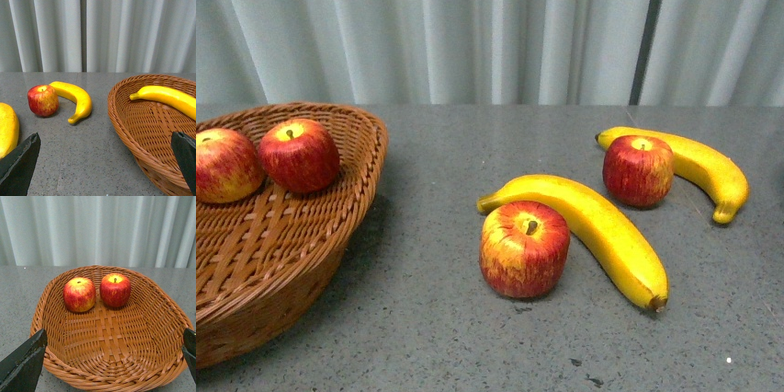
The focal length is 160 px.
* **the banana at (173, 100) lateral side:** Right.
* **end effector to the banana at (173, 100) axial:** 25.1 cm.
